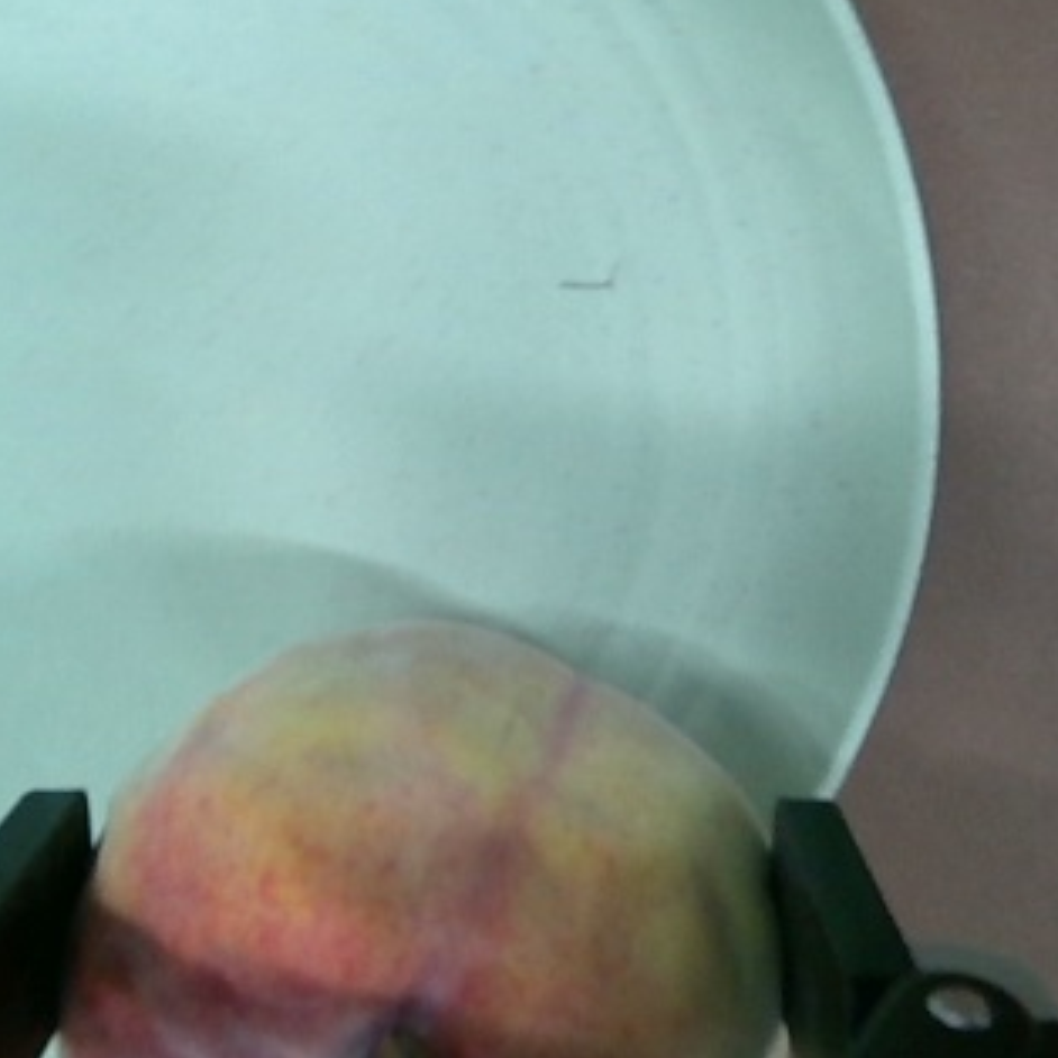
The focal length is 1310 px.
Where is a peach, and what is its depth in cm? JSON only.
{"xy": [432, 914], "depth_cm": 13.0}
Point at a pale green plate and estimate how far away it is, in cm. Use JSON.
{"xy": [163, 126], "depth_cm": 18.9}
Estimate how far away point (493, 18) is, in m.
0.187
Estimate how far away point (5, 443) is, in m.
0.192
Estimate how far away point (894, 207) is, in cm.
17.5
